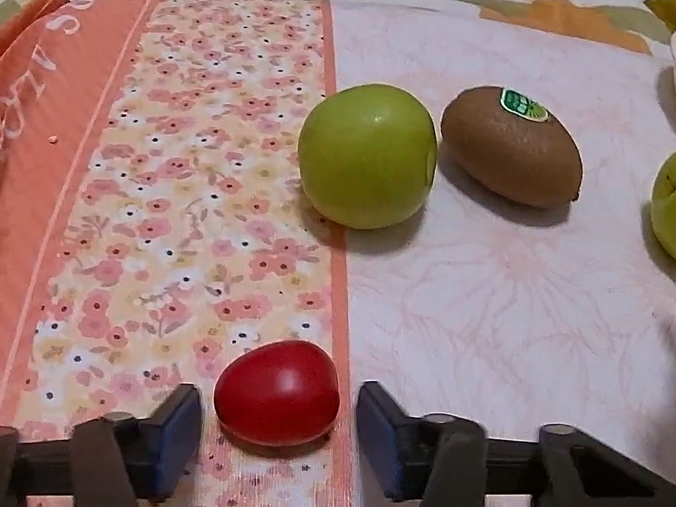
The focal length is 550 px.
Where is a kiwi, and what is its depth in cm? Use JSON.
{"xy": [507, 141], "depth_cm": 19.7}
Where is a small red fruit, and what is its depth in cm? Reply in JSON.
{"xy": [278, 393], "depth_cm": 14.8}
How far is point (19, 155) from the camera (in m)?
0.23
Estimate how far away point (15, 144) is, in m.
0.23
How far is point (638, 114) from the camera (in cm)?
26.6
